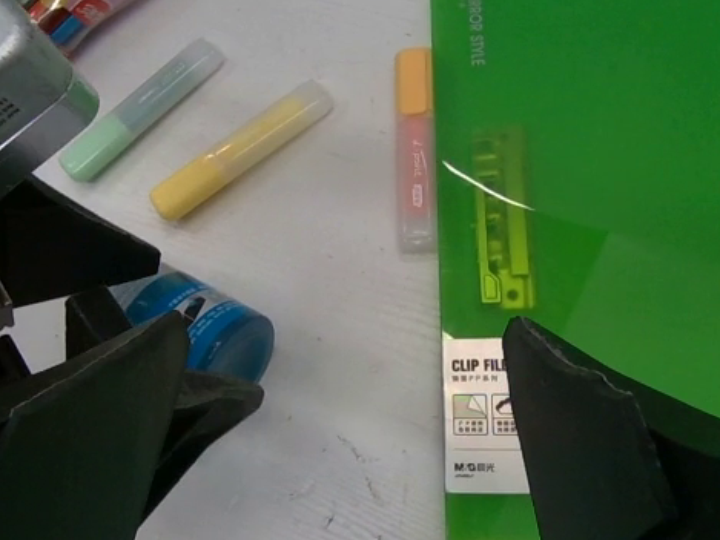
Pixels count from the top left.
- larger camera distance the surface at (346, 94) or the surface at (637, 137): the surface at (346, 94)
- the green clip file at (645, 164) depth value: 30.1 centimeters
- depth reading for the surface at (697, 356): 27.4 centimeters
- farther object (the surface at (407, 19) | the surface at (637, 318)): the surface at (407, 19)
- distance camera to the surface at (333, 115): 35.3 centimeters
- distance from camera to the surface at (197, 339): 26.8 centimeters
